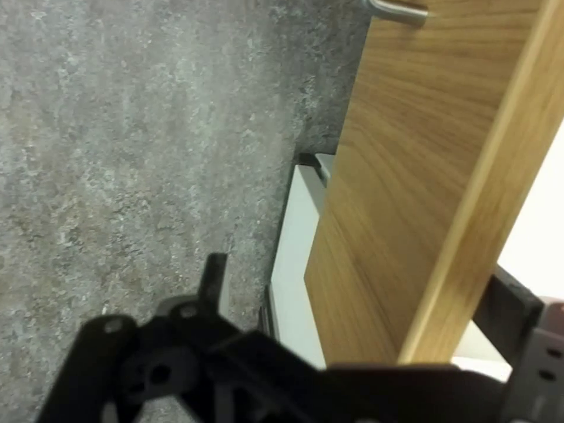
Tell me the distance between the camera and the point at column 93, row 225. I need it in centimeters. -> 102.7
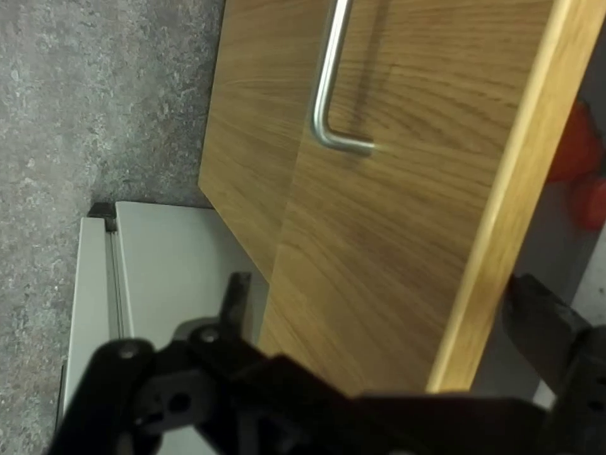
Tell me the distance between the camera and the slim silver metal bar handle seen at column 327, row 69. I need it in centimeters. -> 20.7
